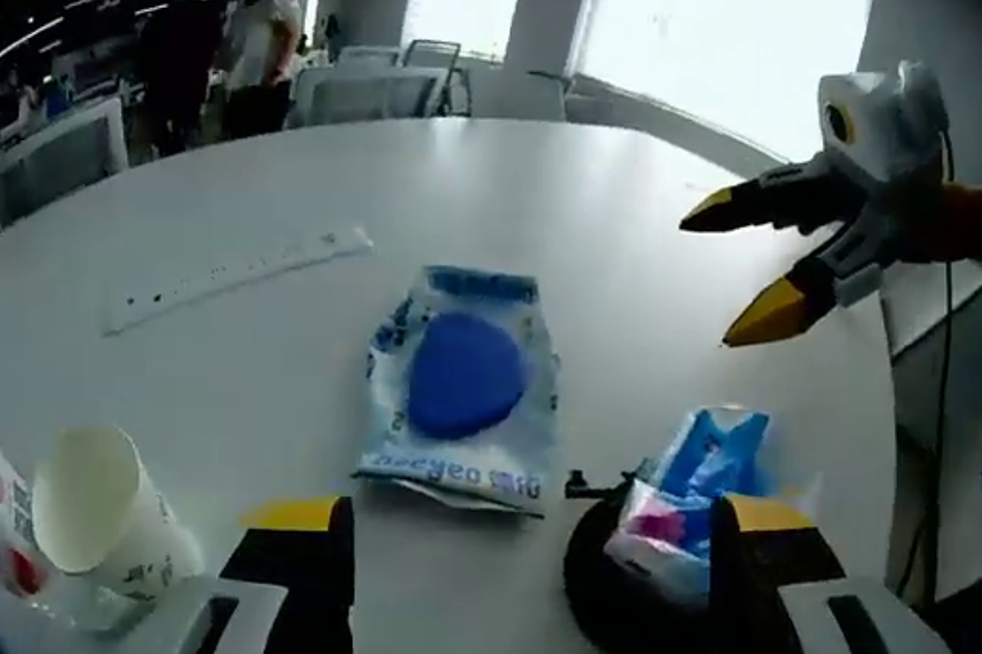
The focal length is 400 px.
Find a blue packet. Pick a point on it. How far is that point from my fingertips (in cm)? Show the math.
Where the fingertips would meet: pixel (541, 467), depth ≈ 12.4 cm
Blue packet: pixel (491, 469), depth ≈ 21.0 cm
Forward = object depth − fingertip depth = 21.0 − 12.4 = 8.6 cm
Right of the fingertips ≈ -2.9 cm
Down from the fingertips ≈ 3.7 cm
Straight-line distance = √(forward² + right² + down²) = √(8.6² + (-2.9)² + 3.7²) = 9.8 cm
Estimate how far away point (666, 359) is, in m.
0.350
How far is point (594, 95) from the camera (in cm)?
251.8
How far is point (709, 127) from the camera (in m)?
2.035
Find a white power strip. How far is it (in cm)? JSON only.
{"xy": [311, 245], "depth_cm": 37.1}
